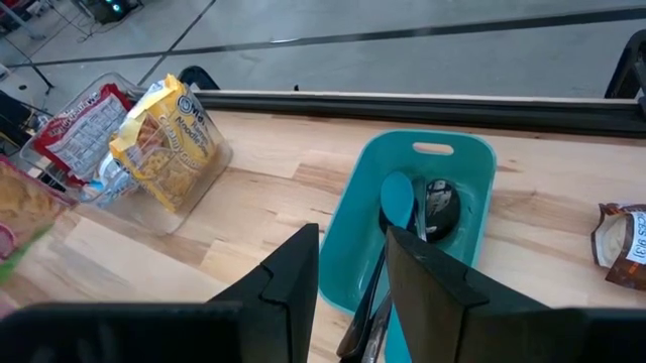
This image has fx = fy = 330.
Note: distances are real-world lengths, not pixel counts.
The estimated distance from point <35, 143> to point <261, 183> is 29 cm.
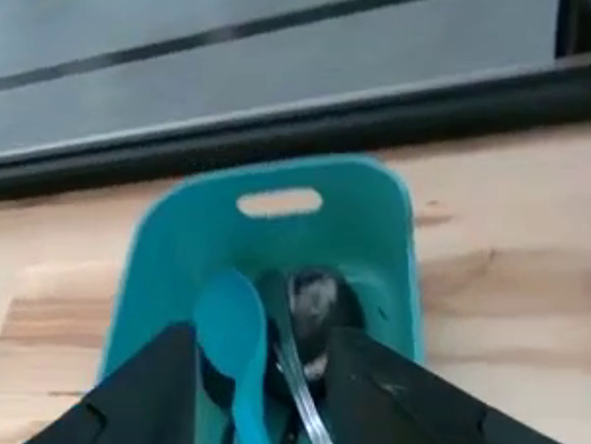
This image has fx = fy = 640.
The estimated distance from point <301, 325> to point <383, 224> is 5 cm.
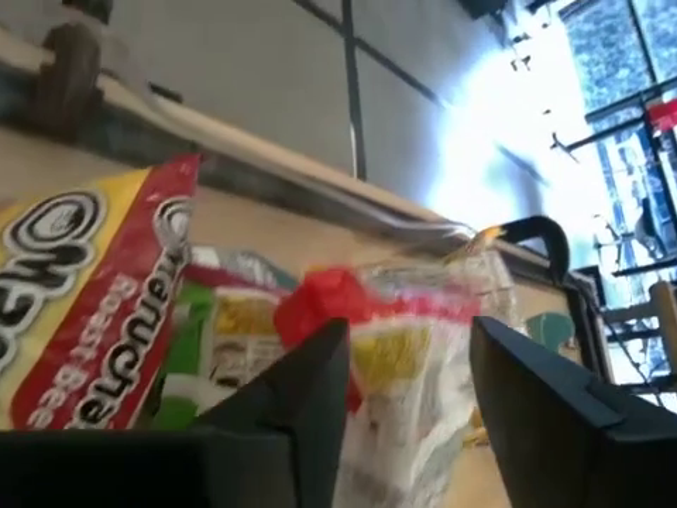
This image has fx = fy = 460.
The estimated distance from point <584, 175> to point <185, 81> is 398 cm.
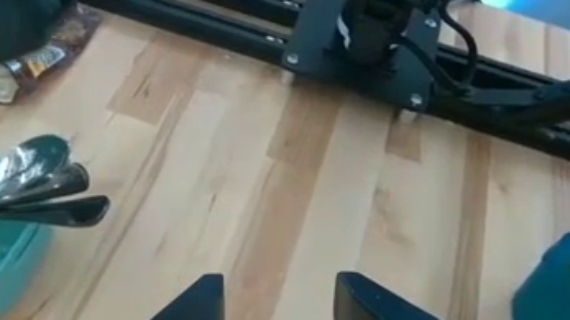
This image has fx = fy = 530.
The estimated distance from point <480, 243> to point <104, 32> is 36 cm.
